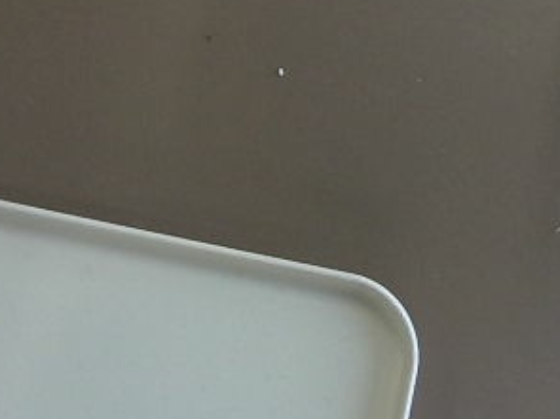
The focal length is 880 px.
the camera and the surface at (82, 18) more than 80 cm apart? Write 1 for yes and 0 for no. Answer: 0
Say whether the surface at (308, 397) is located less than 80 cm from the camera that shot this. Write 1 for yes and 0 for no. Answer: 1
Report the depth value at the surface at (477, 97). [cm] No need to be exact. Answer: Roughly 39 cm from the viewpoint.
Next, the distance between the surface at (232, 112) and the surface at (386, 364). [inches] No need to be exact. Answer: About 5 in.
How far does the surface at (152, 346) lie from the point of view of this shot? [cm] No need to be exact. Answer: Close to 39 cm.
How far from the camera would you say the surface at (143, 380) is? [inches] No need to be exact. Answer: About 15 in from the camera.
